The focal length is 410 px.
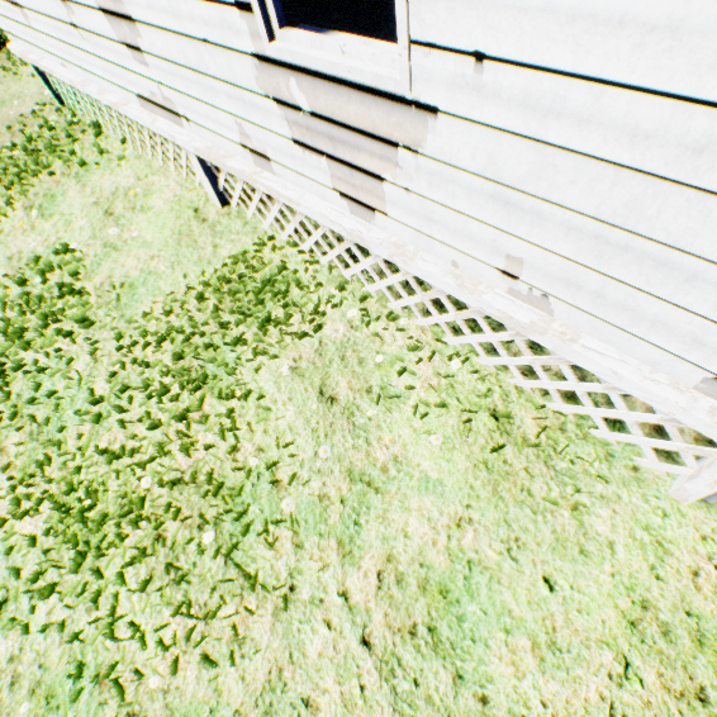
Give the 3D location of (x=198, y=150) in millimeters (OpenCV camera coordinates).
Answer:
(-1449, -1876, 3693)

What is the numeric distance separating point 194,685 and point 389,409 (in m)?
2.04

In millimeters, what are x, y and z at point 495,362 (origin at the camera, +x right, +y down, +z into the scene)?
(997, 37, 2955)

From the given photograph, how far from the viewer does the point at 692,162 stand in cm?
126

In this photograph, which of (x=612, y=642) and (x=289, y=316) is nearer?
(x=612, y=642)

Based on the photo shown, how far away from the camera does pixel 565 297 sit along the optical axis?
1.97 metres

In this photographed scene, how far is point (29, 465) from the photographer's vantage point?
3249 millimetres

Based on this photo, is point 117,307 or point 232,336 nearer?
point 232,336

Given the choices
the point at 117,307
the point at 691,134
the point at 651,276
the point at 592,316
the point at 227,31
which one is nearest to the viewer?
the point at 691,134

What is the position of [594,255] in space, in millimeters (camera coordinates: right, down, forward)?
(982, -426, 1707)

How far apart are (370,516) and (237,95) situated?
3001 millimetres

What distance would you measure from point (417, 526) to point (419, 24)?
257 cm

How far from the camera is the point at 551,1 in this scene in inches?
48.9

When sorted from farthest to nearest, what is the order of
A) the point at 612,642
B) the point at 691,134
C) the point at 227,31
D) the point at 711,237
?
the point at 227,31
the point at 612,642
the point at 711,237
the point at 691,134

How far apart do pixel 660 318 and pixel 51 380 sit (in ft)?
15.0

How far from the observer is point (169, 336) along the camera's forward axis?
371cm

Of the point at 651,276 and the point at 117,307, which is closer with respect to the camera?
the point at 651,276

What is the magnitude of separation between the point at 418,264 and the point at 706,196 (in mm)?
1389

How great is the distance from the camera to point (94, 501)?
2.92m

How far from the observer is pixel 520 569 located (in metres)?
2.36

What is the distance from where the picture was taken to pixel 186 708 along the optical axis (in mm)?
2253

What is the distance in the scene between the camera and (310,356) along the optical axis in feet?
11.0

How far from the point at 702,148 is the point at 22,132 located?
905 centimetres
